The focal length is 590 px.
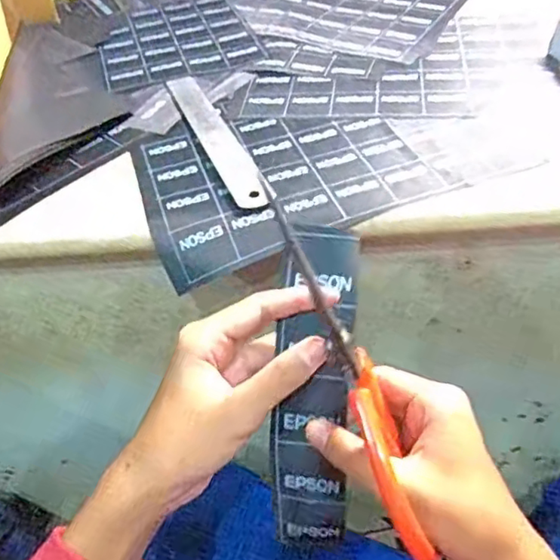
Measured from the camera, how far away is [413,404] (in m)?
0.316

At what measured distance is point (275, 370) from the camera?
30.9 cm

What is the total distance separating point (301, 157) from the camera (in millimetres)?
473

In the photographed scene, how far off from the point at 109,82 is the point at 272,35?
0.181 m

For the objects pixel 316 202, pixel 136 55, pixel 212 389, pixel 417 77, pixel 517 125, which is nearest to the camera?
pixel 212 389

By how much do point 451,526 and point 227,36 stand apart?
547 millimetres

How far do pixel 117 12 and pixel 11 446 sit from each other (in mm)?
561

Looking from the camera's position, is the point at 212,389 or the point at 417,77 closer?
the point at 212,389

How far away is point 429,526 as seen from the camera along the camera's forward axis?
0.285 m

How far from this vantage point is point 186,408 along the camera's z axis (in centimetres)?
30.4

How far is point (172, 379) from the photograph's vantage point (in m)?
0.311

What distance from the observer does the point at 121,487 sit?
29.7cm

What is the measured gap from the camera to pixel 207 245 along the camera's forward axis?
42.0cm

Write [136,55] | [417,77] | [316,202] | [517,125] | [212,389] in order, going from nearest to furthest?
1. [212,389]
2. [316,202]
3. [517,125]
4. [417,77]
5. [136,55]

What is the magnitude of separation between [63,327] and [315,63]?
35.3cm

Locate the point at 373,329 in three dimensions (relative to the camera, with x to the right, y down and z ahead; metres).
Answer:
(0.085, 0.045, 0.539)

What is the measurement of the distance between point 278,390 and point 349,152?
0.235 metres

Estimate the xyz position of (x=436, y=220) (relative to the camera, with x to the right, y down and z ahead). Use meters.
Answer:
(0.111, -0.043, 0.417)

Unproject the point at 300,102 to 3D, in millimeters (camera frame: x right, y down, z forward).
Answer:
(18, -162, 537)

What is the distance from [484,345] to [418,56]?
0.290 m

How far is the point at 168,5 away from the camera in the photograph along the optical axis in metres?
0.716

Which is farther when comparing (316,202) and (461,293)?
(461,293)
